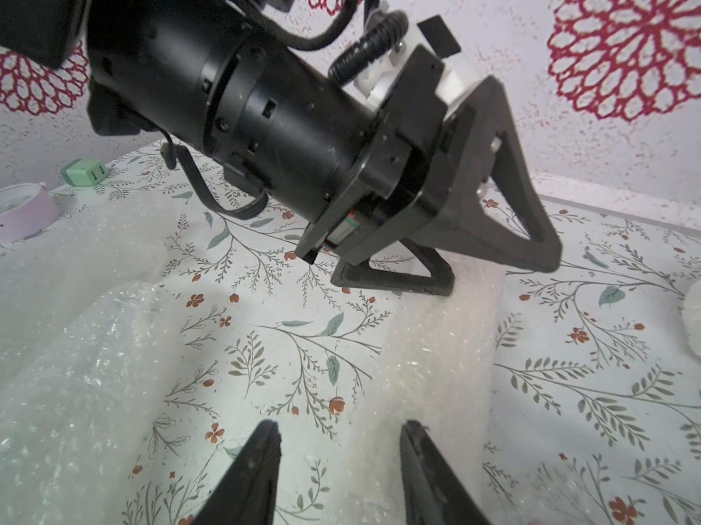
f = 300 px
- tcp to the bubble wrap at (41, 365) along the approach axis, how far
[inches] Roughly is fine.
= 3
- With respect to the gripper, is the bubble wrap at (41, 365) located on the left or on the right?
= left
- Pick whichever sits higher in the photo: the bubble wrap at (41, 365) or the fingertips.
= the bubble wrap at (41, 365)
